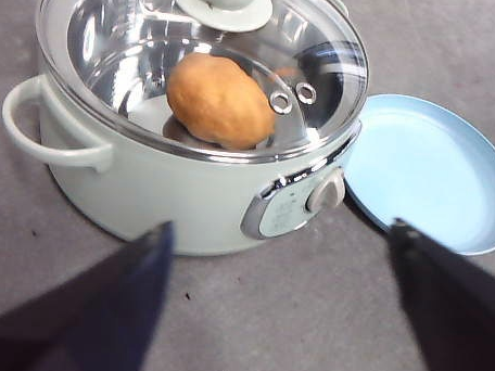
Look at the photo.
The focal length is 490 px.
<question>In the direction the fingers point, how far is the potato seen at <218, 100> ahead of the jaws?</question>
<answer>24.1 cm</answer>
<question>Side of the potato seen at <218, 100> with respect to the end effector: left or right?</question>
<answer>left</answer>
